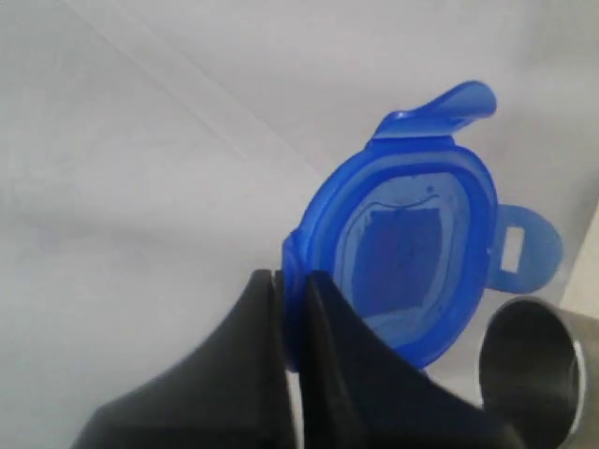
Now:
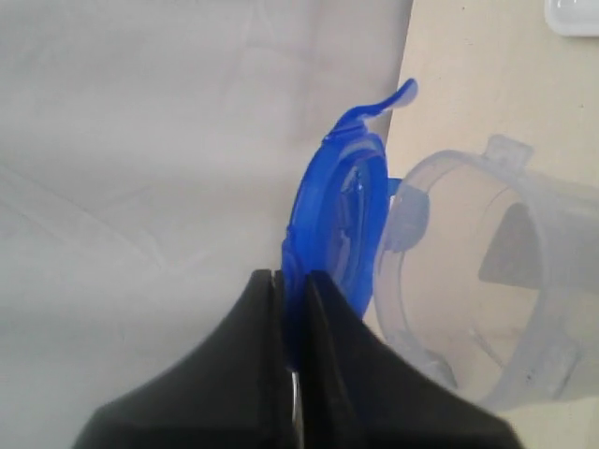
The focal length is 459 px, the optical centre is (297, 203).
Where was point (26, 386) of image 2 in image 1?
[191, 313]
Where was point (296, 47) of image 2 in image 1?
out of view
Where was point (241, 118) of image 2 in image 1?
[458, 24]
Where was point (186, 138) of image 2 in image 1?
[389, 47]
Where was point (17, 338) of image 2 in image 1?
[187, 259]
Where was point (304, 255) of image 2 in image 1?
moved
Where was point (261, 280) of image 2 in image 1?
on the gripper
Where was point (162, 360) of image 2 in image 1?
hidden
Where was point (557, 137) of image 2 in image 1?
out of view
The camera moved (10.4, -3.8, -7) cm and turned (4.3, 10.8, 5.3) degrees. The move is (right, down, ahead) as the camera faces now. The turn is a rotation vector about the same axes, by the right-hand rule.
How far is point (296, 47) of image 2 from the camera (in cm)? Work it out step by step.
In image 1: out of view, so can't triangulate
Depth ≈ 49.1 cm
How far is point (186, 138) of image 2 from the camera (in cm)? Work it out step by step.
In image 1: (389, 47)
Lens distortion: small
With the camera's turn undone = (389, 47) rotated by (-4.3, -10.8, -5.3) degrees = (288, 83)
Parallax in x = 288 − 186 = 102 px
Pixels from centre = 288 − 297 = -9 px
Depth = (focal length × move right − pixels from centre × move ahead) ÷ parallax = (459 × 10.4 − (-9) × (-7)) ÷ 102 = (4773.6 − 63) ÷ 102 = 4710.6 ÷ 102 = 46.2 cm
